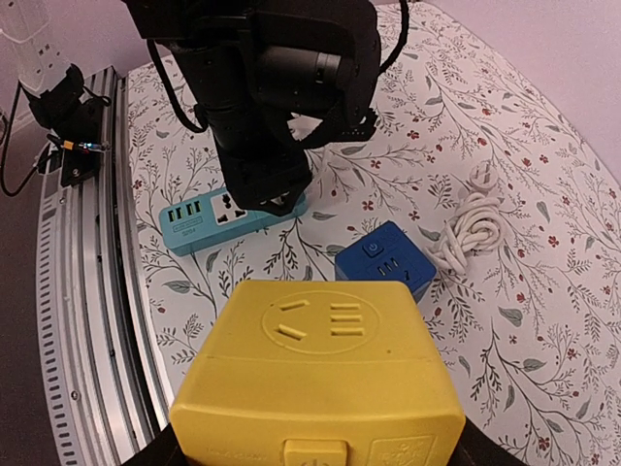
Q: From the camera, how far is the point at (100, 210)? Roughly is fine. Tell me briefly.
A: Its depth is about 15in.
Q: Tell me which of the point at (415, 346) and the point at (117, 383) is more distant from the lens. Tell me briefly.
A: The point at (117, 383), by depth.
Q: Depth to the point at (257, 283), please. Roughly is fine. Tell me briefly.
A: 4in or so.
